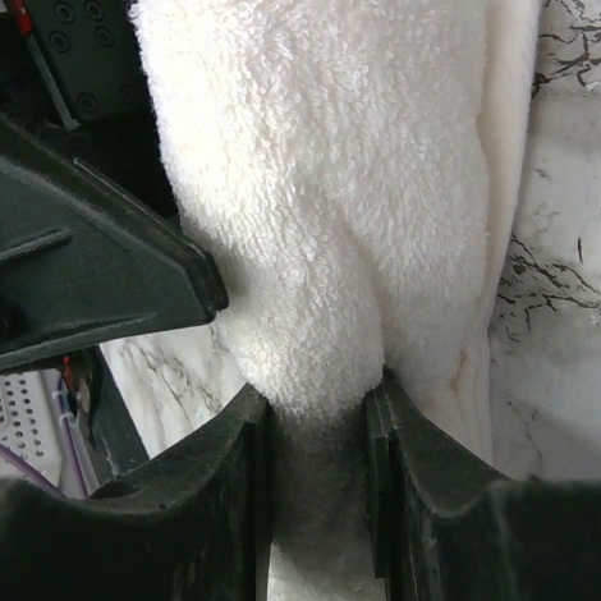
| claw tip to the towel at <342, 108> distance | 0.071 metres |
